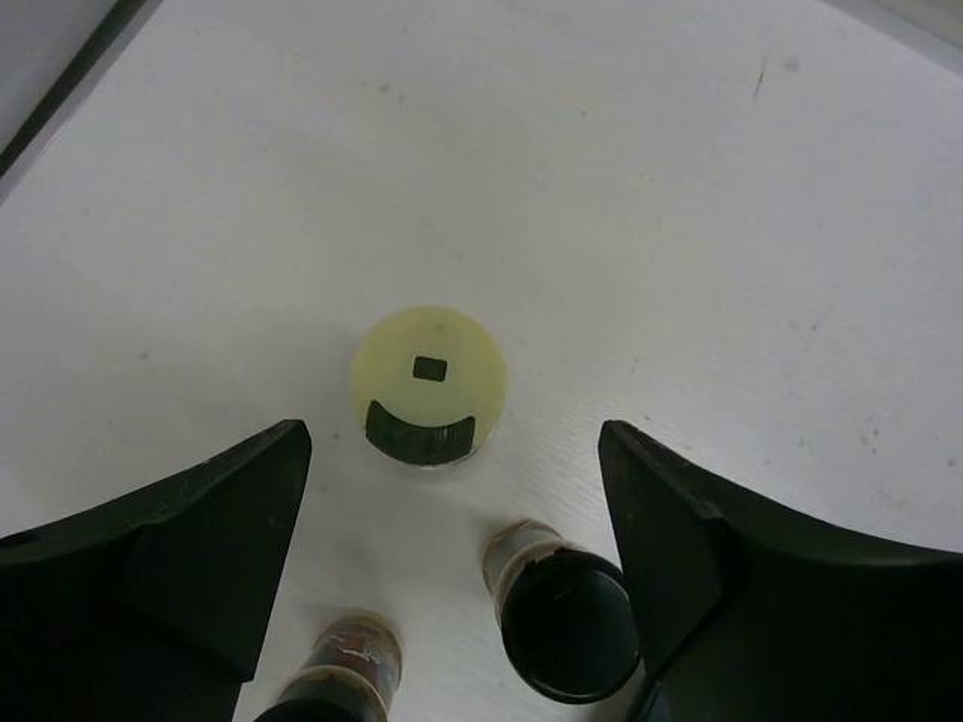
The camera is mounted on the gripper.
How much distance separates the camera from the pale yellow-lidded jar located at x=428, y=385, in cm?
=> 17.0 cm
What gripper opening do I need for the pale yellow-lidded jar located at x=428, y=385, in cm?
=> 4.5 cm
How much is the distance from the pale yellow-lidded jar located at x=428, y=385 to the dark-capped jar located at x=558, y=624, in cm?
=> 7.6 cm
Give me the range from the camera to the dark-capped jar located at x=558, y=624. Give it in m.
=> 0.163 m
